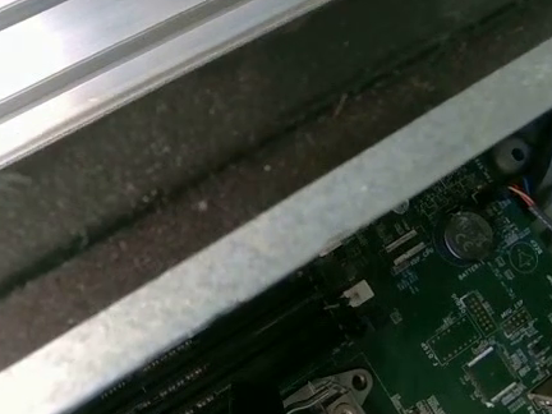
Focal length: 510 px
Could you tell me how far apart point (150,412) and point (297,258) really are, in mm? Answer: 152 mm
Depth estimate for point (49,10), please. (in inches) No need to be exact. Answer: 9 in
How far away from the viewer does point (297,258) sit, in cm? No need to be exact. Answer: 4 cm
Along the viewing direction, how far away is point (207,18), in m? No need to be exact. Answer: 0.23 m
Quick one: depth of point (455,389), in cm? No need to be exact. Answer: 20 cm
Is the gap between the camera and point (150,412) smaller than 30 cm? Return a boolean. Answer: true
